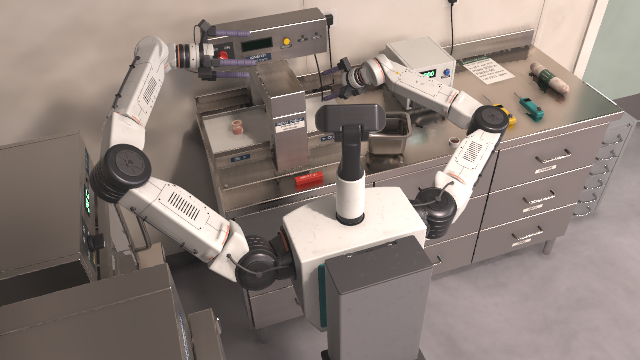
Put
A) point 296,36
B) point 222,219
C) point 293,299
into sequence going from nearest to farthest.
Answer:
point 222,219 < point 296,36 < point 293,299

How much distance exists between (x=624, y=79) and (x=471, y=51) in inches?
54.26

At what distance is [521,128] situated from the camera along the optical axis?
206.3cm

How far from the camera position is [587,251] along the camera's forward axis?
2.75 m

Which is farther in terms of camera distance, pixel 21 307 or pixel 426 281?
pixel 426 281

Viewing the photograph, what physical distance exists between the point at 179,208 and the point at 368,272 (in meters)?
0.44

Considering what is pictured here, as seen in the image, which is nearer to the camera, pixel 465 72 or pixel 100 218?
pixel 100 218

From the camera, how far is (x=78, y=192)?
1.25 m

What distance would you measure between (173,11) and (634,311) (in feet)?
7.86

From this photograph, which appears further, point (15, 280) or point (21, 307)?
point (15, 280)

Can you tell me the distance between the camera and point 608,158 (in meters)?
2.59

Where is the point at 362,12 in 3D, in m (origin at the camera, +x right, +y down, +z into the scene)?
(0.174, -0.684, 2.184)

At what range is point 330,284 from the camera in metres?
1.15

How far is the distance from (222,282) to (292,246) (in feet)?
5.09

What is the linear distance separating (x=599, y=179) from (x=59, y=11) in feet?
8.44

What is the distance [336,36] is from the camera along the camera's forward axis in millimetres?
2215

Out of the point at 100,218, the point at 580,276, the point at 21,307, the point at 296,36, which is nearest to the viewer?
the point at 21,307

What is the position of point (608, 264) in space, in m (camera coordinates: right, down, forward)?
(1.451, 0.425, 2.688)

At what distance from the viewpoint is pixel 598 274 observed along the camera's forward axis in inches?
104.09

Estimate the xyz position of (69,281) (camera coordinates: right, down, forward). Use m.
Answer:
(-0.525, 0.213, 1.121)

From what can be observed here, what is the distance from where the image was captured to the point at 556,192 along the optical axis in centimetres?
237.4

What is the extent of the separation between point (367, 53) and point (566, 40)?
108.1cm

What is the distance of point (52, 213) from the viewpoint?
1.20m
